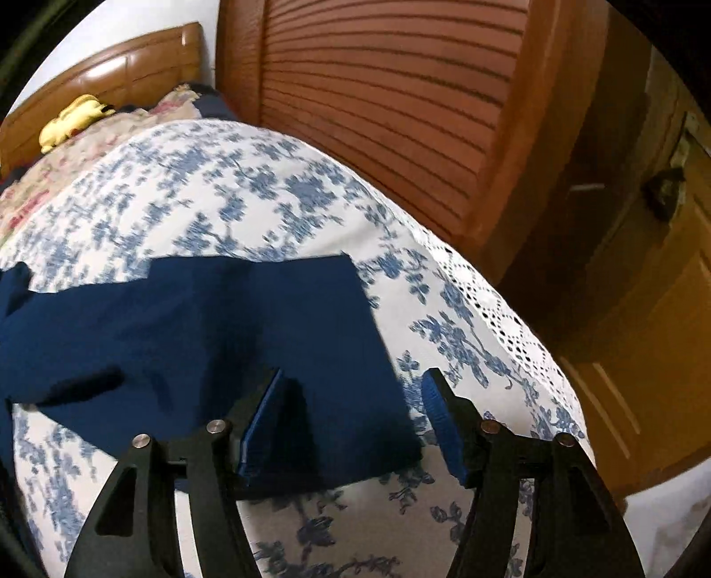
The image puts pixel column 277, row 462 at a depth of 10.8 cm.
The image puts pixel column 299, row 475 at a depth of 10.7 cm.
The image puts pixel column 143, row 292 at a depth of 14.5 cm.
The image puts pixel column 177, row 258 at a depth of 16.3 cm.
